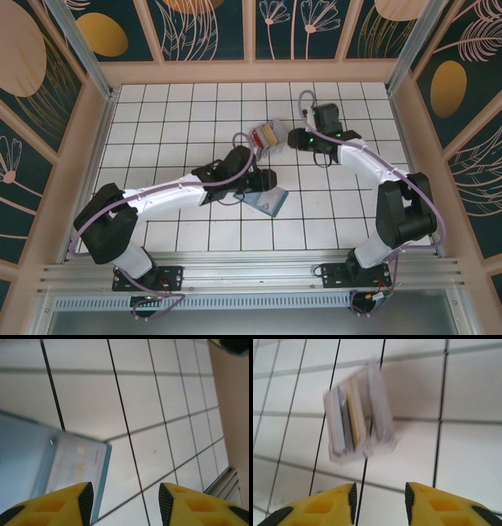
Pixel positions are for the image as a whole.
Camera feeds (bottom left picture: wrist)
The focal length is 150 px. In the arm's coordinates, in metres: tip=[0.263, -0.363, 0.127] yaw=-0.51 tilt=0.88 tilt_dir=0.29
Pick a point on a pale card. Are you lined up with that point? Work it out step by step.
Pale card: at (76, 463)
Where the gripper would land if lowered straight down: (65, 472)
Gap right in the image ≈ 0.013 m
Gap up in the image ≈ 0.009 m
Image right, in the arm's axes = (cos(yaw), sin(yaw)) = (cos(-0.51), sin(-0.51)) = (0.873, -0.488)
Image up, in the arm's axes = (-sin(yaw), cos(yaw)) = (0.488, 0.873)
Move = gap right × image right + gap up × image up = 0.013 × (0.873, -0.488) + 0.009 × (0.488, 0.873) = (0.016, 0.002) m
New position = tip + move = (0.263, -0.363) + (0.016, 0.002) = (0.279, -0.361) m
Distance to move = √(0.016² + 0.002²) = 0.016 m
Lined up (within 0.02 m)? 0.016 < 0.02, so yes
